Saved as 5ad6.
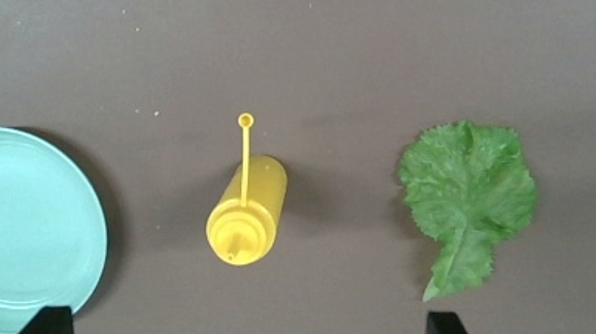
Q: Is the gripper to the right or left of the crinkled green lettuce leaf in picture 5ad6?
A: Left.
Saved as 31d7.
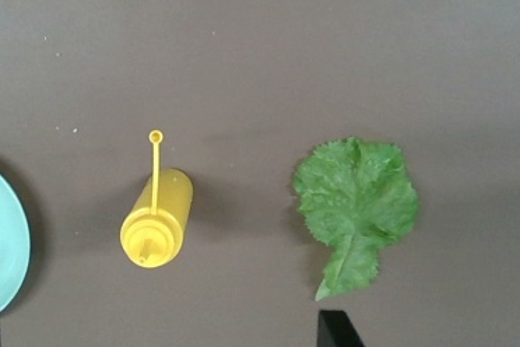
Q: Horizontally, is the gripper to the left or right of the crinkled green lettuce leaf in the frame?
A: Left.
